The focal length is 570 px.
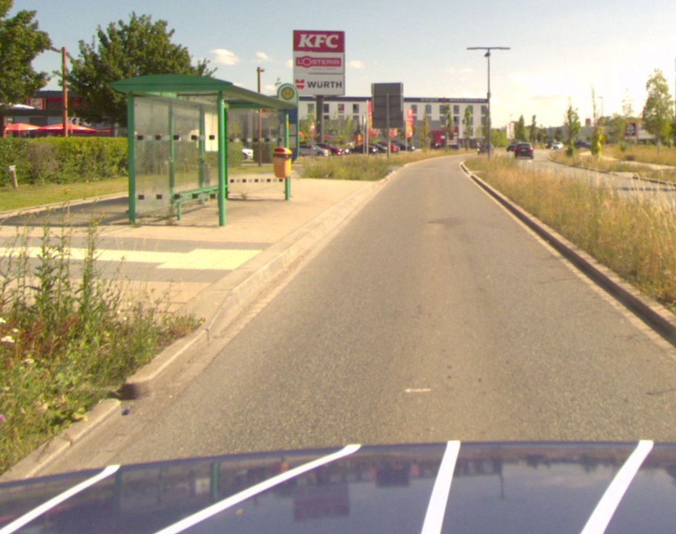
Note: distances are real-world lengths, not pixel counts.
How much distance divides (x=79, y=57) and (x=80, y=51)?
1.21m

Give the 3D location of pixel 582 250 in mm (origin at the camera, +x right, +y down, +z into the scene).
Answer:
(3398, -184, 7422)

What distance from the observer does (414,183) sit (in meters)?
22.7

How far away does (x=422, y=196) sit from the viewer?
17.6m

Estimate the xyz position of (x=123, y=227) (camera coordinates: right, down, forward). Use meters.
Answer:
(-3.65, -0.80, 11.17)

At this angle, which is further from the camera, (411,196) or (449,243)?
(411,196)

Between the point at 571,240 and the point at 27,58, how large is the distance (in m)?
15.1

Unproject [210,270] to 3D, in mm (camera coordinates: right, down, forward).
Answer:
(-1482, -14, 7736)

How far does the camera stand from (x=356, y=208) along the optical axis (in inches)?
599

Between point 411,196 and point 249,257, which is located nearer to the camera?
point 249,257

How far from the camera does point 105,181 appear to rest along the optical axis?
21.3 metres

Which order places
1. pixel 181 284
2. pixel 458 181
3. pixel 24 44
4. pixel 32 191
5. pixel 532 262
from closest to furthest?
1. pixel 181 284
2. pixel 532 262
3. pixel 24 44
4. pixel 32 191
5. pixel 458 181

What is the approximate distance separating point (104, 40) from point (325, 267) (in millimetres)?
19812

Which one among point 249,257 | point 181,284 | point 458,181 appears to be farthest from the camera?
point 458,181

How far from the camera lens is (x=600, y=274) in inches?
254

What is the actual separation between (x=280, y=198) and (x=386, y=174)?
30.3 ft

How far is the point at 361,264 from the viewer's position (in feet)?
27.9

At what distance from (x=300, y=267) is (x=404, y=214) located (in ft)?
18.2

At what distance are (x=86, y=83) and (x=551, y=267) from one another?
871 inches

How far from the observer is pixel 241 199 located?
48.7 ft

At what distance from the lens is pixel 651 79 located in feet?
128

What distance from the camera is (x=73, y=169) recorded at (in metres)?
19.8

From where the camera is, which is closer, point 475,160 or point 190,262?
point 190,262
